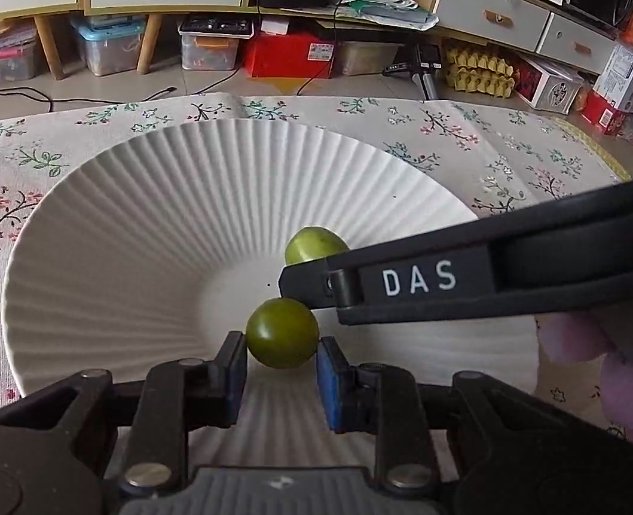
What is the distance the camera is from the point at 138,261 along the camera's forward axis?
17.7 cm

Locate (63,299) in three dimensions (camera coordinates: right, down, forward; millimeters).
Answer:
(-90, 16, 141)

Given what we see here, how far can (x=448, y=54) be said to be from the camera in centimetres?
125.7

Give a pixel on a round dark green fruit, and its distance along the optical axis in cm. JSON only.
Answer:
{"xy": [284, 334], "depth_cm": 15.0}

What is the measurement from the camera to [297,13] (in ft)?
3.25

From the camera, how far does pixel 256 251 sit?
212mm

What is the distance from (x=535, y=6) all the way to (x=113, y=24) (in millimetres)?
1276

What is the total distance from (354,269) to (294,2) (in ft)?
3.46

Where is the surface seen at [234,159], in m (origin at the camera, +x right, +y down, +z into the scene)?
(-0.042, -0.051, 0.224)

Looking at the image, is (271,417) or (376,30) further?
(376,30)

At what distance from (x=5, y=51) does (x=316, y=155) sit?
3.430 feet

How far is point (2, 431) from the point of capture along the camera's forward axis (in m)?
0.06

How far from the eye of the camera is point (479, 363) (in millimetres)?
164

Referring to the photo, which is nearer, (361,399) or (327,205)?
(361,399)

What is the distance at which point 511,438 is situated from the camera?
0.224 feet

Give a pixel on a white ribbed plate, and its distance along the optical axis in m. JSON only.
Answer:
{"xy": [151, 217], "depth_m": 0.191}

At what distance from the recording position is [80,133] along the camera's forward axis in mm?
259

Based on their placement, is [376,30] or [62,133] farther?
[376,30]

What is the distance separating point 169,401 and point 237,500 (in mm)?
33
